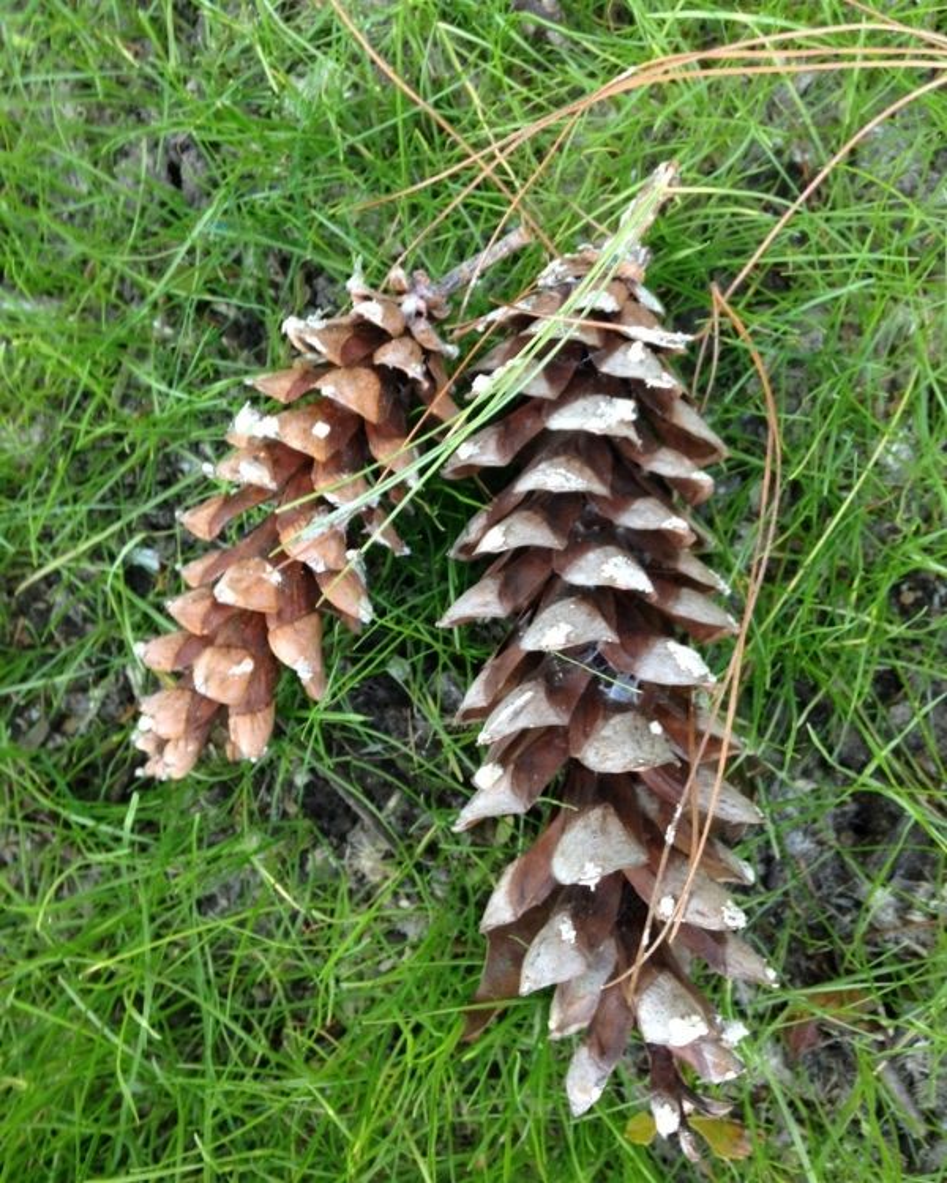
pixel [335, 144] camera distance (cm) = 32.5
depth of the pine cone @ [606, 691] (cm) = 28.9
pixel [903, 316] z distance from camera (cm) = 32.6
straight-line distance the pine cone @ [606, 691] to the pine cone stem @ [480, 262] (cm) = 8.0
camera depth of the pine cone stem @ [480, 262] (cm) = 30.5
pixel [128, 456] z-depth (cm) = 34.4
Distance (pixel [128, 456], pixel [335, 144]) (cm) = 7.4
